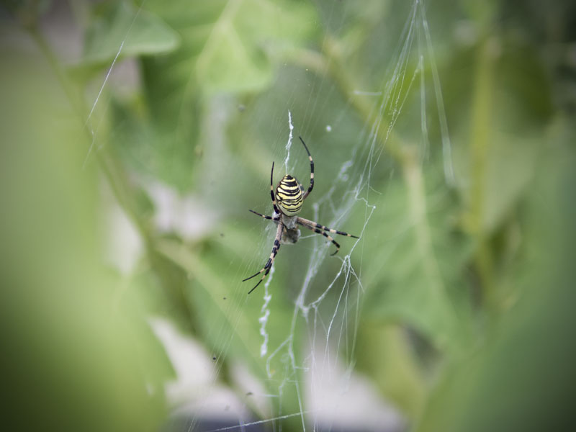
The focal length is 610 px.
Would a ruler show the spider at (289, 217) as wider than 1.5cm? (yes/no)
yes

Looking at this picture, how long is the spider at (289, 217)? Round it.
around 4cm

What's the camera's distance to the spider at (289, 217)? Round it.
Around 16cm.

